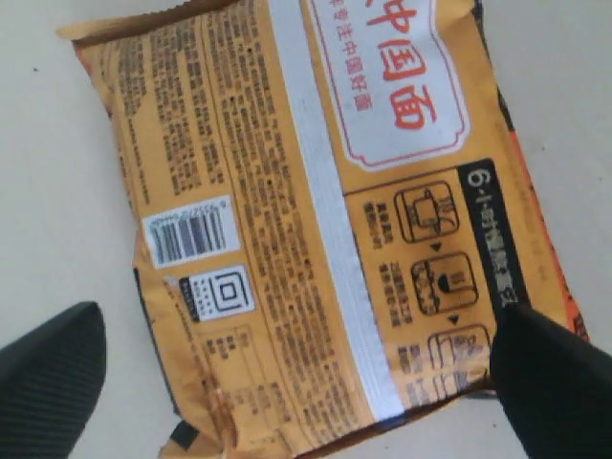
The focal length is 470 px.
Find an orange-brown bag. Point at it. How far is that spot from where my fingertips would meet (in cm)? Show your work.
Where the fingertips would meet: pixel (301, 334), depth ≈ 12.0 cm
Orange-brown bag: pixel (316, 220), depth ≈ 13.4 cm
Ahead = object depth − fingertip depth = 13.4 − 12.0 = 1.4 cm
Right of the fingertips ≈ 0.4 cm
Down from the fingertips ≈ -2.9 cm
Total distance = √(ahead² + right² + down²) = √(1.4² + 0.4² + (-2.9)²) = 3.2 cm
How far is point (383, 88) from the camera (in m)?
0.14
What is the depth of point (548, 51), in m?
0.18
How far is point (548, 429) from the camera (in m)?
0.10
